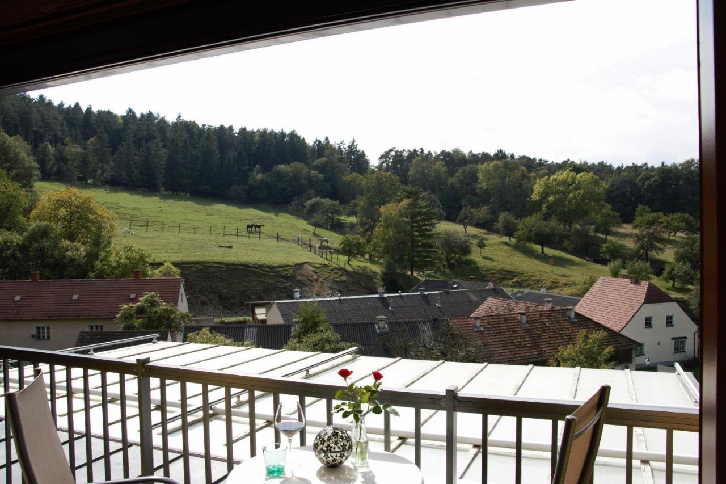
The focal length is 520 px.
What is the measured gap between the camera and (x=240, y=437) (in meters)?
3.80

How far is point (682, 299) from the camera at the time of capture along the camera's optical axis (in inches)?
739

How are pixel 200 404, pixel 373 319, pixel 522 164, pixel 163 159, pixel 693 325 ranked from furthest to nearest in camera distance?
pixel 163 159
pixel 522 164
pixel 373 319
pixel 693 325
pixel 200 404

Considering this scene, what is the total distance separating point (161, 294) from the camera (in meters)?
21.2

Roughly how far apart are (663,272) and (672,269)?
91cm

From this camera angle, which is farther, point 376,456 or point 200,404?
point 200,404

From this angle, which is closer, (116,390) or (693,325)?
(116,390)

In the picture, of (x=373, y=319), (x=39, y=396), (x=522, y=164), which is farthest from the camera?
(x=522, y=164)

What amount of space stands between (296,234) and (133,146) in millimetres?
13322

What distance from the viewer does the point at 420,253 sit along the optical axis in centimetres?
3158

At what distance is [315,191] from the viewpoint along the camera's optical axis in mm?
36875

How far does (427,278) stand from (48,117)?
2568cm

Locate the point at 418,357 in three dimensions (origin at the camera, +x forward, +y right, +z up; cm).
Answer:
(1780, 193, -399)

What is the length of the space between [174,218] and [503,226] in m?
20.6

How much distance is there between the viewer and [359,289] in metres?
29.9

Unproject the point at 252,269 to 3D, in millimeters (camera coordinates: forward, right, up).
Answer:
(29141, -6234, -1539)

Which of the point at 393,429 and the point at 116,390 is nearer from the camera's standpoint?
the point at 393,429

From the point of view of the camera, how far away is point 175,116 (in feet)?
131

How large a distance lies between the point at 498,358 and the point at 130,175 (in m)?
28.1

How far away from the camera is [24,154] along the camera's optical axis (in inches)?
1140

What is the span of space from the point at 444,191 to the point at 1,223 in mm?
24291

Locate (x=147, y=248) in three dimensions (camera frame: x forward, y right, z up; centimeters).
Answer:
(2858, -1193, -38)

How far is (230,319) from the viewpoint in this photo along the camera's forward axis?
26.1 meters
